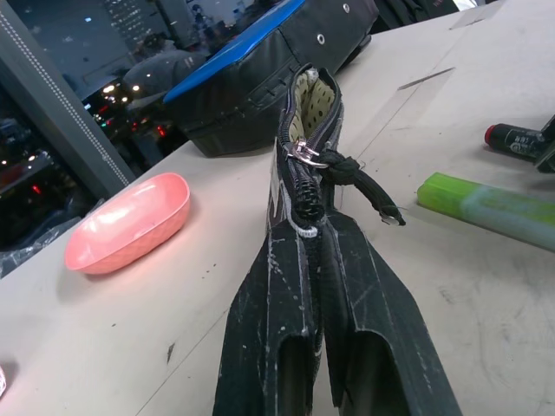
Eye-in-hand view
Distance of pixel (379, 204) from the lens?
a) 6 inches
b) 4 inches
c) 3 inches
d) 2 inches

b

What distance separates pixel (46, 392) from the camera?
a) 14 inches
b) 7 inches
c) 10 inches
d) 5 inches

c

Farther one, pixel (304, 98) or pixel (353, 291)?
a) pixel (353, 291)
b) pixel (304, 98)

b

